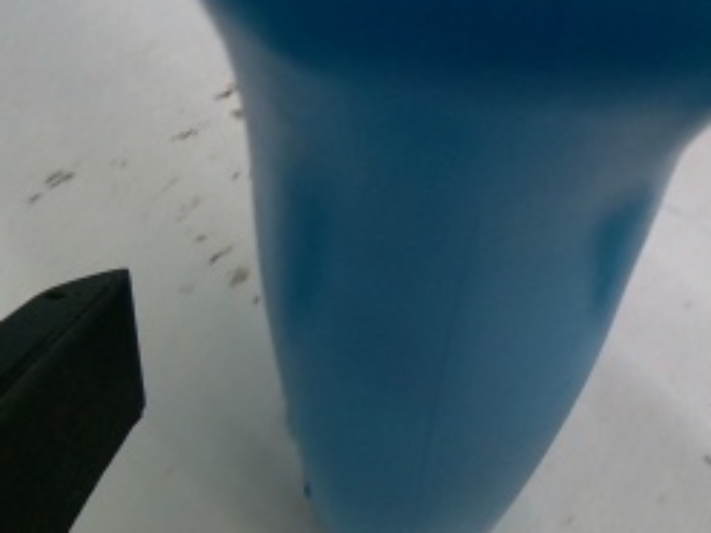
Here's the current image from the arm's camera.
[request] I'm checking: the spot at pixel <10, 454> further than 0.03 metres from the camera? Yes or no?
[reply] yes
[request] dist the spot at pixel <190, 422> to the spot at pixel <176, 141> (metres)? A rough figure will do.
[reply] 0.10 metres
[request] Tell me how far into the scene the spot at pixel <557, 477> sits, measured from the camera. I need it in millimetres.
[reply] 152 millimetres
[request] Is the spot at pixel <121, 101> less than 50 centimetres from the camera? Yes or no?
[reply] yes
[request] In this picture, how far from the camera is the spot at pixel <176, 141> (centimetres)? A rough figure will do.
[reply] 21 centimetres
